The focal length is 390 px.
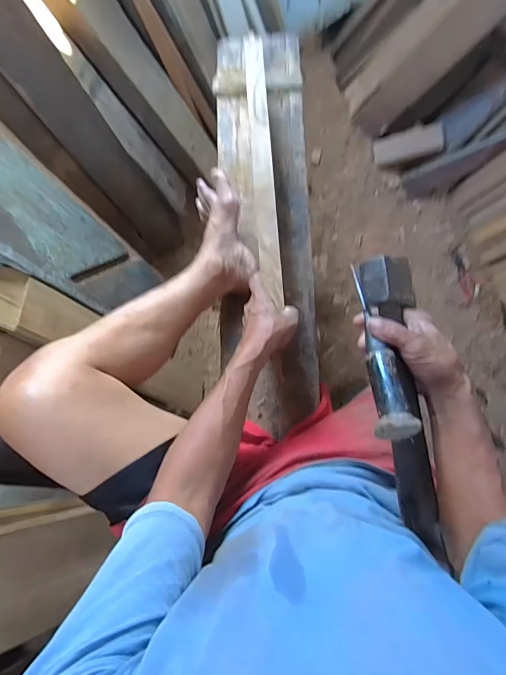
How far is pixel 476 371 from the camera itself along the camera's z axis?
1314 millimetres

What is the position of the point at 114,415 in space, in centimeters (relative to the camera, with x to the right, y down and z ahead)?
(-17.7, 9.9, 49.1)

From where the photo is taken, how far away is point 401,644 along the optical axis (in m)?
0.258

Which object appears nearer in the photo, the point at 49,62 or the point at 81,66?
the point at 49,62

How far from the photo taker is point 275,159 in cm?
79.5

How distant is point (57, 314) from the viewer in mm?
733

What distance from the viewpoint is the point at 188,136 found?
110.4 cm

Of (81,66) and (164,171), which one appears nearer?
(81,66)

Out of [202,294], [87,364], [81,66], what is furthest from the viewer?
[81,66]

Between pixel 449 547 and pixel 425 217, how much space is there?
122.8cm

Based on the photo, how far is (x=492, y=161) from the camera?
1228 millimetres

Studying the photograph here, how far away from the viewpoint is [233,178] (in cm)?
79.2

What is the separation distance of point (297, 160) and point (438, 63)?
29.33 inches

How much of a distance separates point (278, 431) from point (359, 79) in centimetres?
130.8

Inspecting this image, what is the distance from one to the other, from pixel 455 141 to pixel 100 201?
1.143m

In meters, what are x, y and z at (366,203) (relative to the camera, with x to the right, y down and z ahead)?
(0.410, -0.487, 1.397)

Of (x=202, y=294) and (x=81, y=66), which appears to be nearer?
(x=202, y=294)

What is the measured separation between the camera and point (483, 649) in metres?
0.250

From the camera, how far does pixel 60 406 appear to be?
45.7cm

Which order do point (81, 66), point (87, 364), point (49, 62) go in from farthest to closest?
point (81, 66) → point (49, 62) → point (87, 364)

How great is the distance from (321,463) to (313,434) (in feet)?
0.224

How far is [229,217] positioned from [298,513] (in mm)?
499

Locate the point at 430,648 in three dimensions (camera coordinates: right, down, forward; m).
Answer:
(0.113, 0.197, 0.254)
